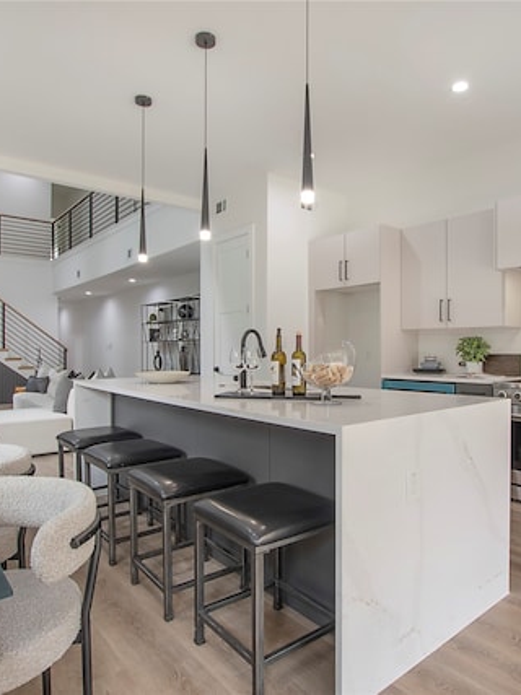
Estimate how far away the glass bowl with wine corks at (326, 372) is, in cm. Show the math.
Edges: (329, 348), (329, 403)
Real size ≈ 23.7 cm
Size in the image = 403 - 348 = 55 px
Focal length ≈ 480 px
Distance from the camera = focal length * real size / size in the image = 480 * 23.7 / 55 = 206.8 cm
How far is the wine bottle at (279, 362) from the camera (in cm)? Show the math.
Edges: (279, 327), (279, 396)
Real size ≈ 33.9 cm
Size in the image = 396 - 327 = 69 px
Distance from the camera = focal length * real size / size in the image = 480 * 33.9 / 69 = 235.8 cm
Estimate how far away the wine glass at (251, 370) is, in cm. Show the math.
Edges: (258, 346), (247, 392)
Real size ≈ 25.5 cm
Size in the image = sqrt((258 - 247)^2 + (392 - 346)^2) = 47 px
Distance from the camera = focal length * real size / size in the image = 480 * 25.5 / 47 = 260.4 cm
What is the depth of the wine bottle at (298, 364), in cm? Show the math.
Edges: (299, 332), (299, 396)
Real size ≈ 30.7 cm
Size in the image = 396 - 332 = 64 px
Distance from the camera = focal length * real size / size in the image = 480 * 30.7 / 64 = 230.2 cm
